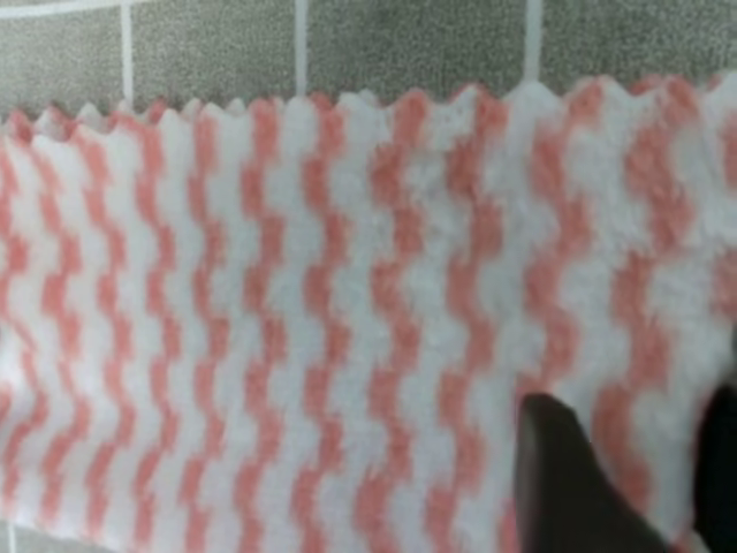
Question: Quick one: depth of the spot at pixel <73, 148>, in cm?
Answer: 17.4 centimetres

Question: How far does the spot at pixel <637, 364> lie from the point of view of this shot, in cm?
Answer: 12.5 centimetres

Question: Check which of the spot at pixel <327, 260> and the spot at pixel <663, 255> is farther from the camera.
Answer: The spot at pixel <327, 260>

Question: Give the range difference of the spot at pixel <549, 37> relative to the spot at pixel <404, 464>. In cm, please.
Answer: -2.1 centimetres

